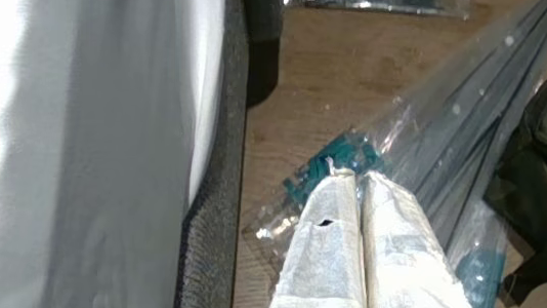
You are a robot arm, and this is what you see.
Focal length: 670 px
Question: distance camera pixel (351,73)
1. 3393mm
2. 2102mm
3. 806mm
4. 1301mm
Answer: 3. 806mm

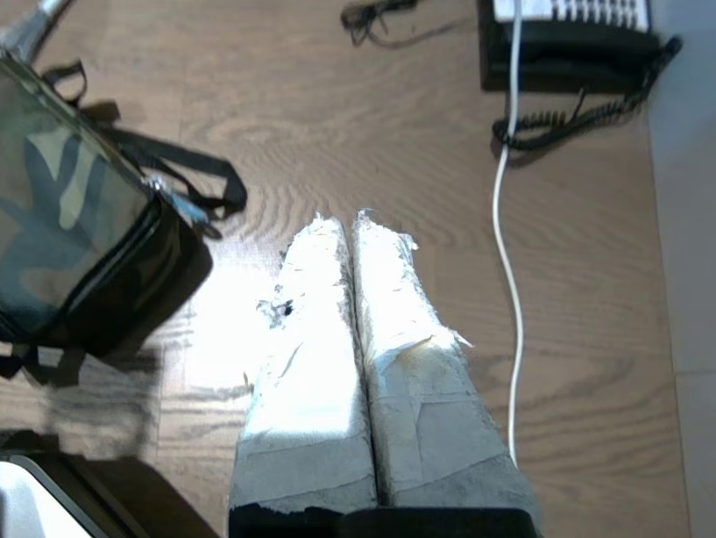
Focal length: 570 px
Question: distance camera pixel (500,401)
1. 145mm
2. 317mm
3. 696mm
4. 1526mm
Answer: 3. 696mm

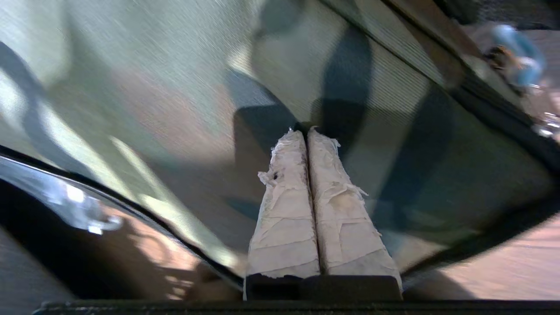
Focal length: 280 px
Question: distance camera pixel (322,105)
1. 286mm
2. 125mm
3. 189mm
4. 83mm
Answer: 2. 125mm

